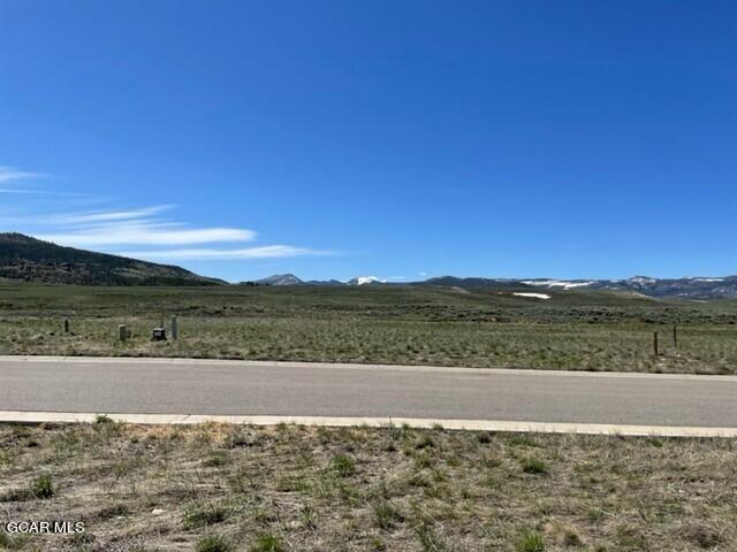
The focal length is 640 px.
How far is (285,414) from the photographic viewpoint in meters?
10.0

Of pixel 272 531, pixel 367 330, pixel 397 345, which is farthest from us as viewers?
pixel 367 330

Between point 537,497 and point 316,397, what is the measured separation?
20.7 feet

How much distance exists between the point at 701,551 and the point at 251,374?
11.5 metres

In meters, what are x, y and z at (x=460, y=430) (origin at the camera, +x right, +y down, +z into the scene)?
(1.27, 2.15, 8.88)

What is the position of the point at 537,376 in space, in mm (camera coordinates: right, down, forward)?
(4092, 2444, 15547)

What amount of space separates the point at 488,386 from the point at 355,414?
433 centimetres

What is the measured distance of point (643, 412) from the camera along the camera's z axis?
35.4 feet

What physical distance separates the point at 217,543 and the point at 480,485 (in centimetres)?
274

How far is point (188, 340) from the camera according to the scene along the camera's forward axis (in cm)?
2292

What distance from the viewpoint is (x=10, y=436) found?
8.07 metres

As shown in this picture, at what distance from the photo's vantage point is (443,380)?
14.6m

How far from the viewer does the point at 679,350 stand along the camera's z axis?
23906mm

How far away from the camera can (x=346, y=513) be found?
532 cm

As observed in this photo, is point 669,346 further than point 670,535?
Yes

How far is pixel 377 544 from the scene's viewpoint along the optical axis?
4664 millimetres

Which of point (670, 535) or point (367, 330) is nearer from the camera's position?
point (670, 535)

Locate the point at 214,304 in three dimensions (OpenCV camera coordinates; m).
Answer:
(-19.16, 3.52, 79.88)

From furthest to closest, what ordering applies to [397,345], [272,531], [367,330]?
[367,330] → [397,345] → [272,531]

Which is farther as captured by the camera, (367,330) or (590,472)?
(367,330)

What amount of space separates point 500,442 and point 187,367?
391 inches

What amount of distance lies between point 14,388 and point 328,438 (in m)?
7.14

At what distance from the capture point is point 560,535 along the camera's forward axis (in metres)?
4.86
